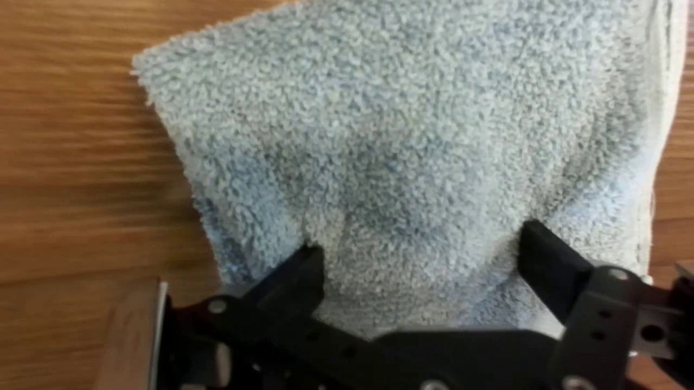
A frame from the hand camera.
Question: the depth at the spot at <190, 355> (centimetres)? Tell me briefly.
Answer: Looking through the camera, the spot at <190, 355> is about 9.4 cm away.

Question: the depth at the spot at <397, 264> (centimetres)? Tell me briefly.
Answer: Looking through the camera, the spot at <397, 264> is about 13.9 cm away.

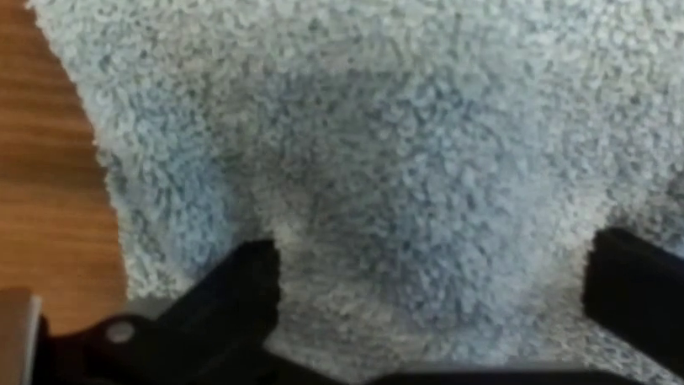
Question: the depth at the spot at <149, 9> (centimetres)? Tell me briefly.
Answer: Looking through the camera, the spot at <149, 9> is about 11.7 cm away.

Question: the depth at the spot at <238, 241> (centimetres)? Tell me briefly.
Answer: Looking through the camera, the spot at <238, 241> is about 13.8 cm away.

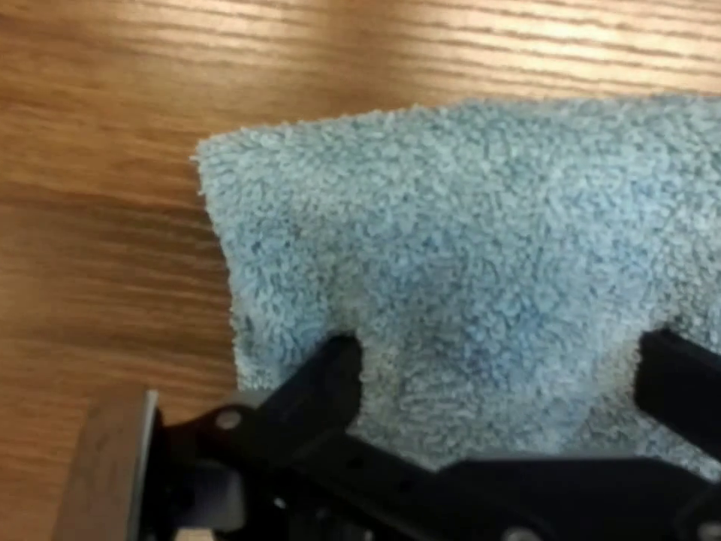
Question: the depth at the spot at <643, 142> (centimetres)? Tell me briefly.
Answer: Looking through the camera, the spot at <643, 142> is about 11.9 cm away.

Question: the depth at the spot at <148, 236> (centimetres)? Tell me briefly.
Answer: Looking through the camera, the spot at <148, 236> is about 15.1 cm away.

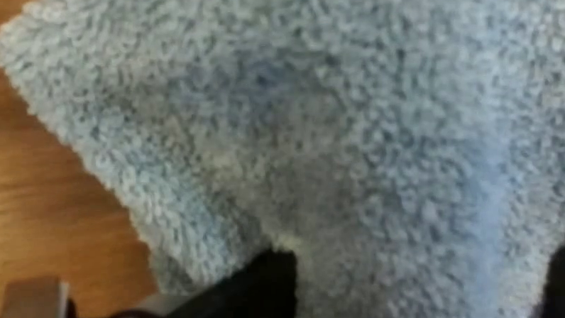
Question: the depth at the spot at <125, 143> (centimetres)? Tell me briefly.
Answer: Looking through the camera, the spot at <125, 143> is about 12.1 cm away.

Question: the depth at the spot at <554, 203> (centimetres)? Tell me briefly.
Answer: Looking through the camera, the spot at <554, 203> is about 12.1 cm away.

